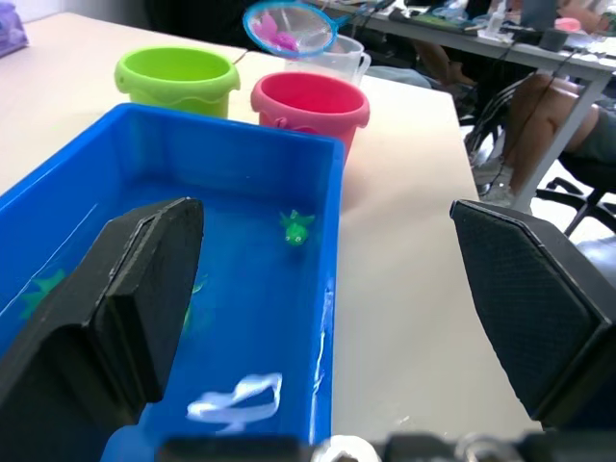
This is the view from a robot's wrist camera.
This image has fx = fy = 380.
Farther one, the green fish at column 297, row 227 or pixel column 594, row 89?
pixel column 594, row 89
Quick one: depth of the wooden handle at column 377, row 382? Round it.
wooden handle not found
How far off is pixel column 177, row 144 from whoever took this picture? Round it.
approx. 34 cm
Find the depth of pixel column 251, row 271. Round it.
approx. 29 cm
